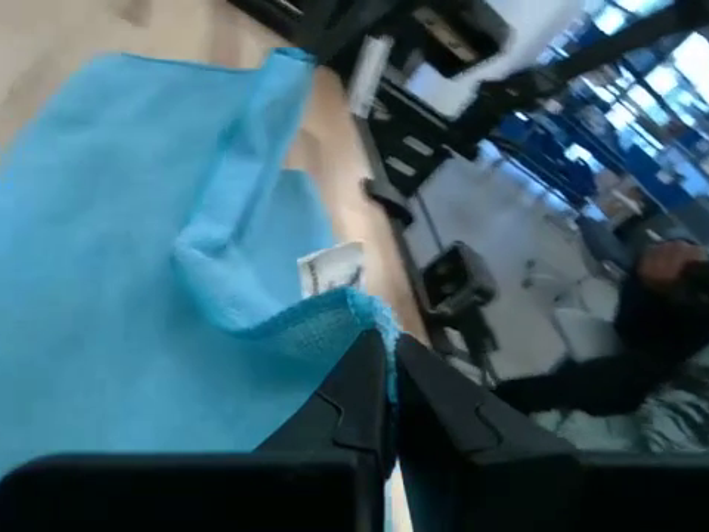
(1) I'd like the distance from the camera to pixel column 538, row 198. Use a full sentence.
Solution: Pixel column 538, row 198 has a depth from the camera of 4.49 meters.
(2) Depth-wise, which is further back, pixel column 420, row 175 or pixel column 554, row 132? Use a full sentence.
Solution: Ranking pixel column 420, row 175 and pixel column 554, row 132 by depth, the farther comes out as pixel column 554, row 132.
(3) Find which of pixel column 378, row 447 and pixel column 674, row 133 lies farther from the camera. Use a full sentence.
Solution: Of pixel column 378, row 447 and pixel column 674, row 133, the camera is farther from pixel column 674, row 133.
